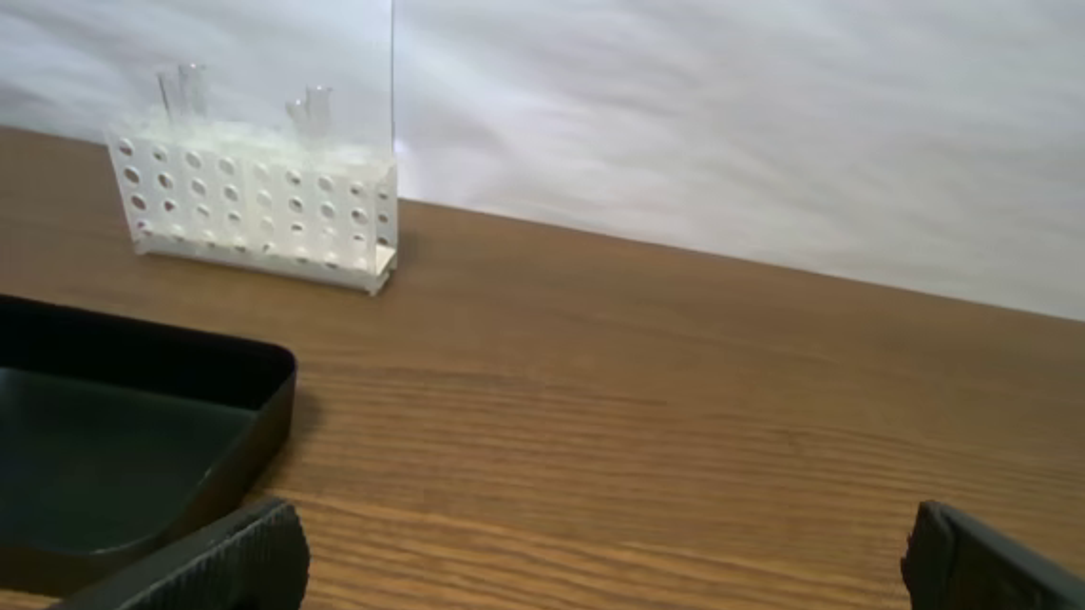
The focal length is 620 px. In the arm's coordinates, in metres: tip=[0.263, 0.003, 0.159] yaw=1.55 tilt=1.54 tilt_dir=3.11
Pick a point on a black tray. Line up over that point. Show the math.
Black tray: pixel (147, 405)
Spot straight below the gripper: below the picture
Gap right in the picture ≈ -0.221 m
Gap up in the picture ≈ 0.190 m
Picture right, in the arm's axes = (cos(yaw), sin(yaw)) = (cos(1.55), sin(1.55)) = (0.021, 1.000)
Picture up, in the arm's axes = (-sin(yaw), cos(yaw)) = (-1.000, 0.021)
Move = gap right · picture right + gap up · picture up = -0.221 · (0.021, 1.000) + 0.190 · (-1.000, 0.021) = (-0.195, -0.217) m
New position = tip + move = (0.263, 0.003) + (-0.195, -0.217) = (0.068, -0.214) m
Length of the move = √((-0.195)² + (-0.217)²) = 0.292 m
Lined up to begin with (within 0.02 m)? 0.292 ≥ 0.02, so no
